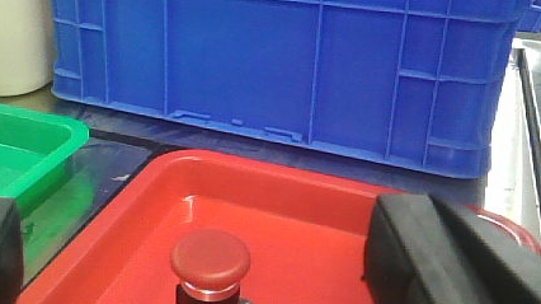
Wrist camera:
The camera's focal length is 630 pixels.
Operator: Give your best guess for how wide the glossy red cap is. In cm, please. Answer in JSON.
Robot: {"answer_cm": 3.6}
